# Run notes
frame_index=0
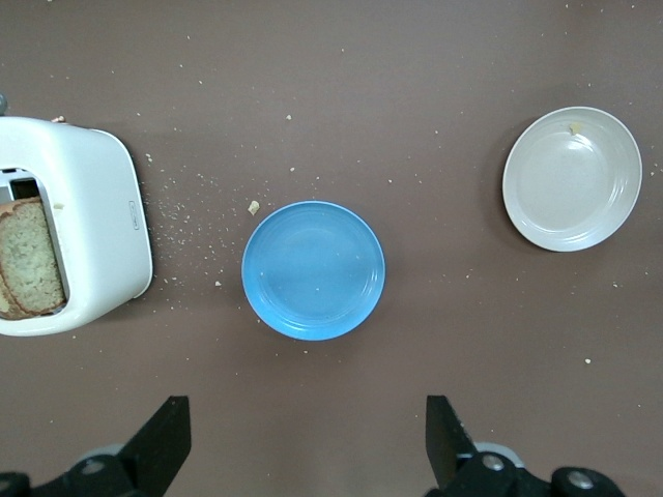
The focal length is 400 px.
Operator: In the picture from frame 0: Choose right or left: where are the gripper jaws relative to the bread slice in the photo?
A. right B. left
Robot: A.
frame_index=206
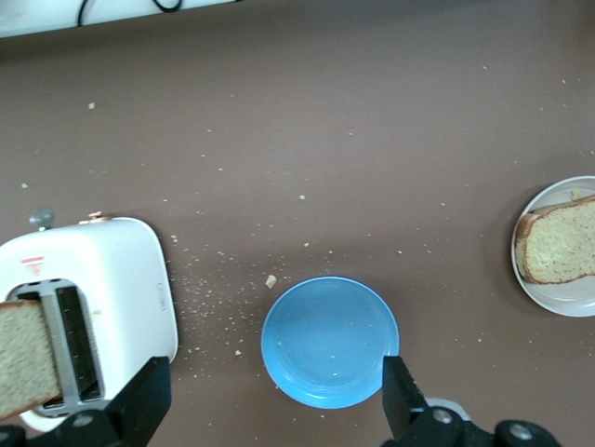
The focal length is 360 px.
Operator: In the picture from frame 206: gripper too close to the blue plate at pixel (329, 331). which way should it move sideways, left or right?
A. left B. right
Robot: A.
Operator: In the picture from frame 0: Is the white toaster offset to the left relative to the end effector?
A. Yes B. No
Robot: A.
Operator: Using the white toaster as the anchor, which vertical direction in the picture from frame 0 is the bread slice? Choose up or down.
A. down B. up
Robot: A.
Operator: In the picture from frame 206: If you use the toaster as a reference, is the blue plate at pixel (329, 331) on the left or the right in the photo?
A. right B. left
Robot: A.
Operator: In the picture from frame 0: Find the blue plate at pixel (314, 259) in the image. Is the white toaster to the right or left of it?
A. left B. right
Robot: A.
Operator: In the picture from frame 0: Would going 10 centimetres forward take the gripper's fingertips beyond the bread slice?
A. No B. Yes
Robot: A.
